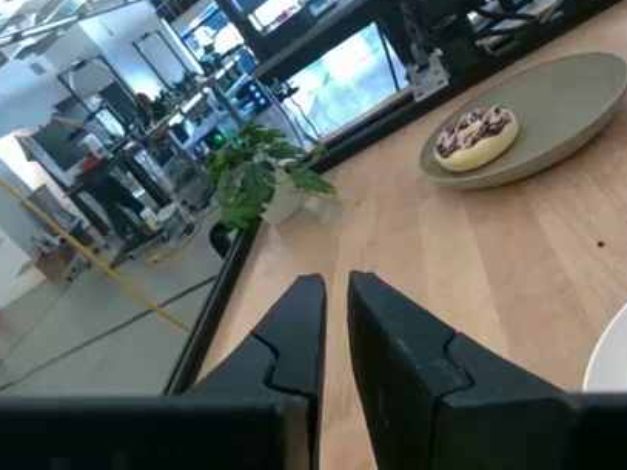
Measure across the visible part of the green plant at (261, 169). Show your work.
Actual span ≈ 12.5 cm
Edge pixels: (217, 187), (305, 152)
Apparent span = √((305 - 217)² + (187 - 152)²) = 95 px
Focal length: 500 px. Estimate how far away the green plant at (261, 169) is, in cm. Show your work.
Depth = focal length × actual span / apparent span = 500 × 12.5 / 95 = 65.8 cm
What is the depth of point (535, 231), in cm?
34.7
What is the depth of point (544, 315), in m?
0.29
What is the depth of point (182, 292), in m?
2.83
